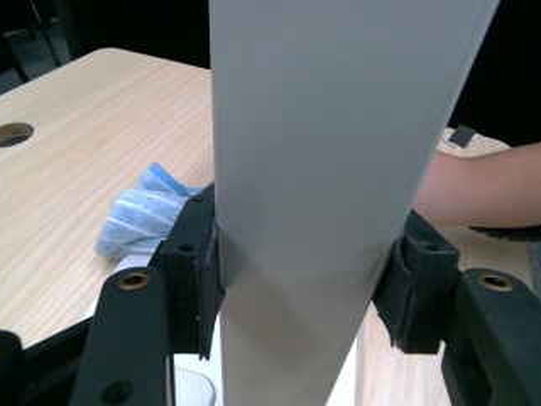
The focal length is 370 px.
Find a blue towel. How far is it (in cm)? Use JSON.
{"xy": [149, 205], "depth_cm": 26.2}
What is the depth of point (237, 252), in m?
0.088
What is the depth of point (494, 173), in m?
0.250
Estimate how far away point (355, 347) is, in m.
0.238
